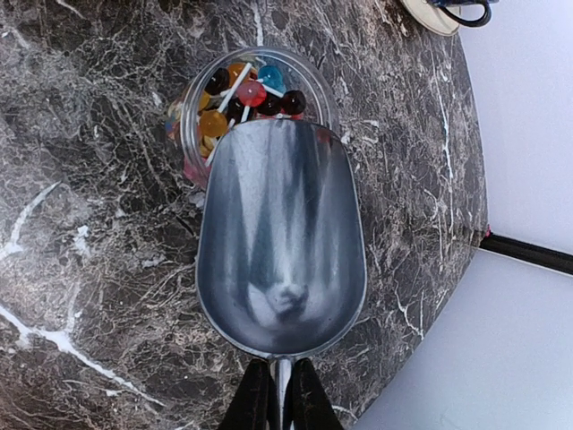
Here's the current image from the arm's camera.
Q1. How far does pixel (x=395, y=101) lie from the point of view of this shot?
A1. approx. 0.29 meters

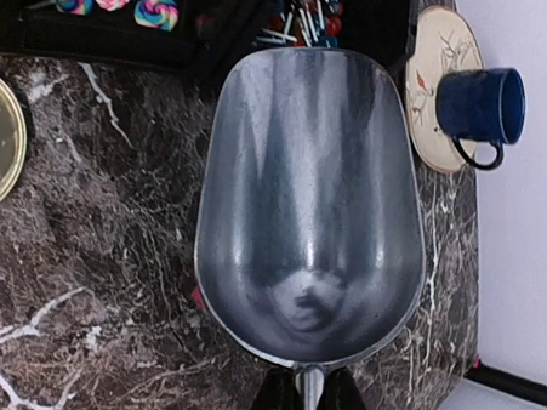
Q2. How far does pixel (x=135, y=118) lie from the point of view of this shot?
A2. approx. 0.25 meters

